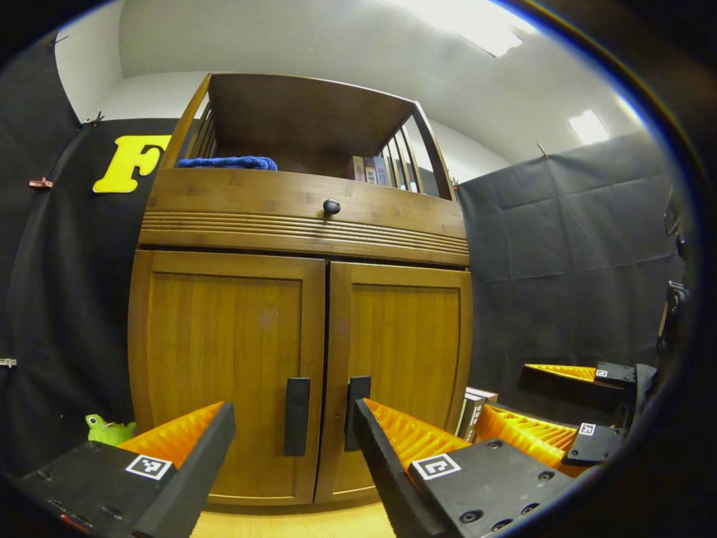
the point at (339, 392) depth estimate (centimetres) ... 34.4
the round knob @ (331, 206) distance from the green toy @ (108, 431) (centimetres) ... 66.6
distance from camera to the point at (368, 195) (centimetres) ... 44.2
sensor-to-round knob @ (331, 206) distance (centimetres) ... 38.9
the green toy @ (108, 431) depth estimate (centimetres) ... 23.9
